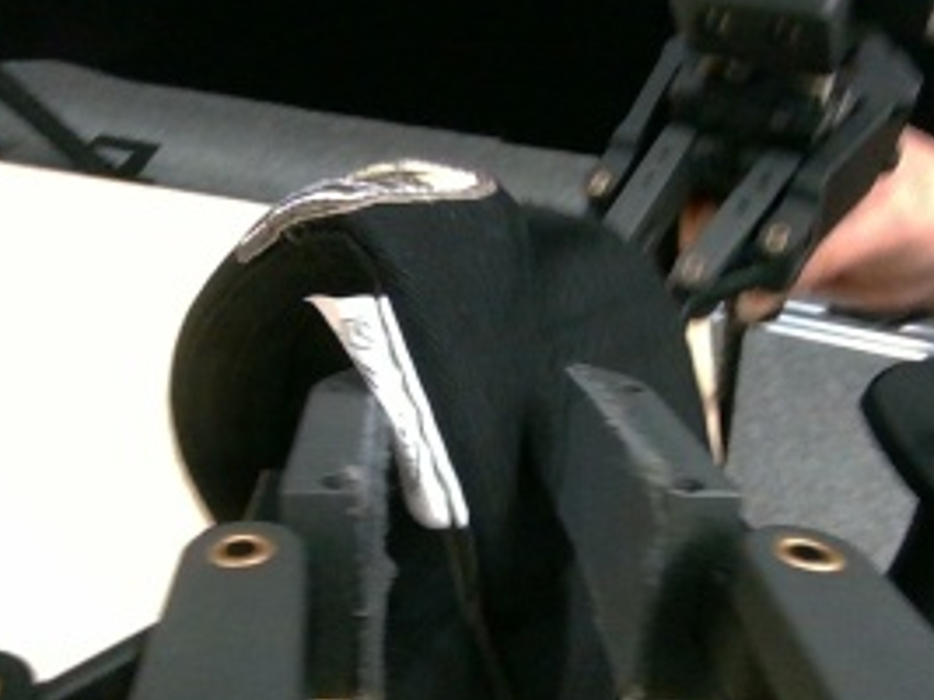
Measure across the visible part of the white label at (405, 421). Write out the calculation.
Real span ≈ 3.5 cm
Edges: (348, 299), (456, 527)
Apparent span = √((456 − 348)² + (527 − 299)²) = 252 px
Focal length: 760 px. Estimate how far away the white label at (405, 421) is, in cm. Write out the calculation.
Depth = focal length × real span / apparent span = 760 × 3.5 / 252 = 10.6 cm
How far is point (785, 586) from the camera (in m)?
0.065
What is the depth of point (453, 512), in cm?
10.0
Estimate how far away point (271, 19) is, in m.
1.377
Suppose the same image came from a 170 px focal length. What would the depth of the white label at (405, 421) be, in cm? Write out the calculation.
Depth = focal length × real span / apparent span = 170 × 3.5 / 252 = 2.4 cm
